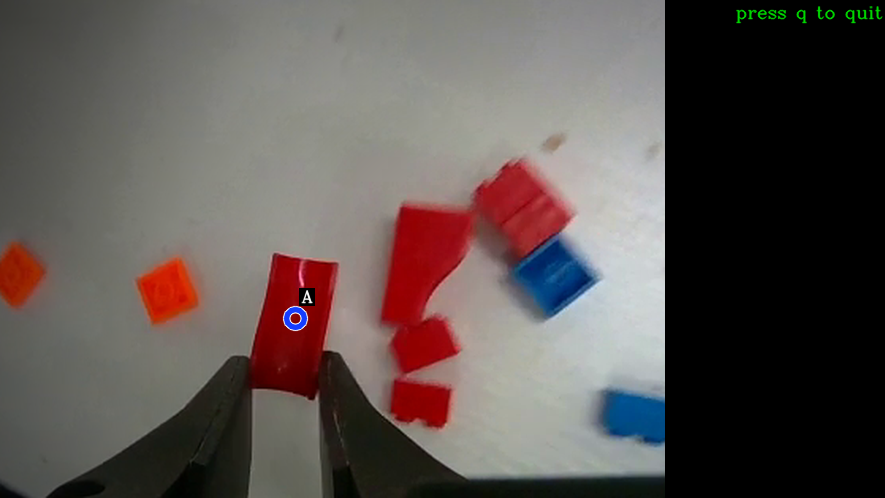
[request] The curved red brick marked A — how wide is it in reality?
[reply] 1.7 cm.
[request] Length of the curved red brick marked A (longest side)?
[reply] 3.2 cm.
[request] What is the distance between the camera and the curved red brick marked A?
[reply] 15.0 cm.
